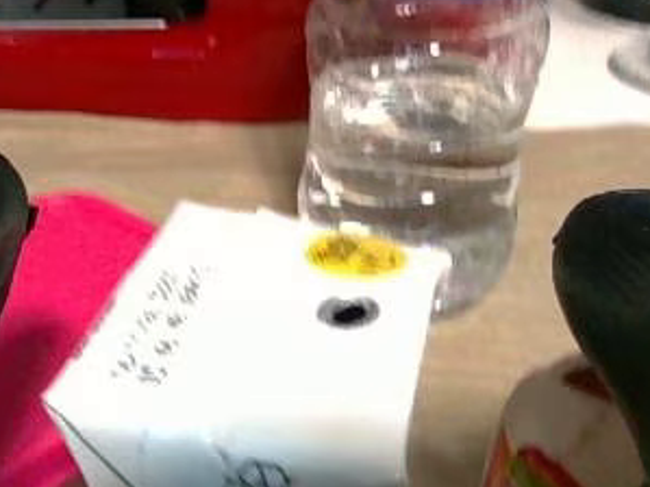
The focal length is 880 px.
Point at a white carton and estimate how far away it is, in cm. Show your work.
Position in the image: (233, 403)
Edge pixels: (48, 407), (402, 478)
Apparent span = sqrt((402 - 48)^2 + (478 - 407)^2) = 361 px
True span ≈ 3.7 cm
Depth = focal length * true span / apparent span = 880 * 3.7 / 361 = 9.0 cm
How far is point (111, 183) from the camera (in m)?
0.325
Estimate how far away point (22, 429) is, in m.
0.130
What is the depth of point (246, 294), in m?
0.108
